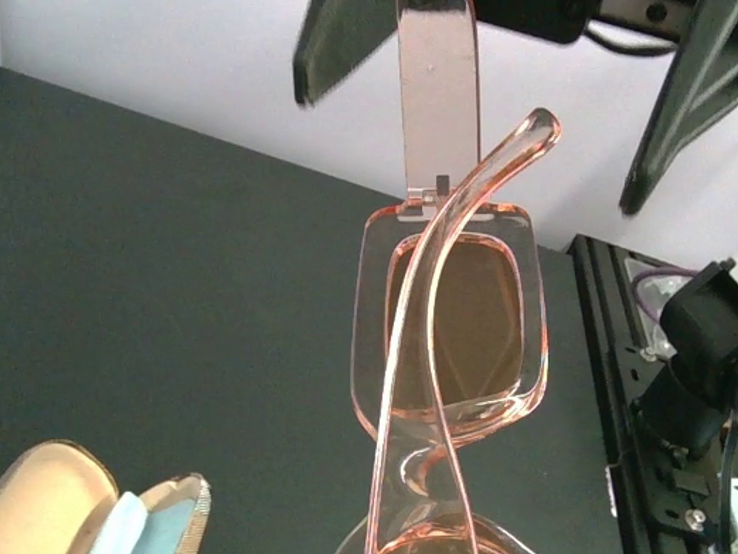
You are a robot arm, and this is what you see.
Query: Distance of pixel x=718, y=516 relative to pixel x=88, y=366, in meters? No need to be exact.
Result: 0.45 m.
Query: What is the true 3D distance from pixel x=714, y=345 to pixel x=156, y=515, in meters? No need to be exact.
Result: 0.36 m.
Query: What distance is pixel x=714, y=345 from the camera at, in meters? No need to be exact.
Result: 0.39 m.
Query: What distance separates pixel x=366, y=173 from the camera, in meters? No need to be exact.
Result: 0.73 m.
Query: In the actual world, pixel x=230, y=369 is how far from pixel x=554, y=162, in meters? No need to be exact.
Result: 0.45 m.
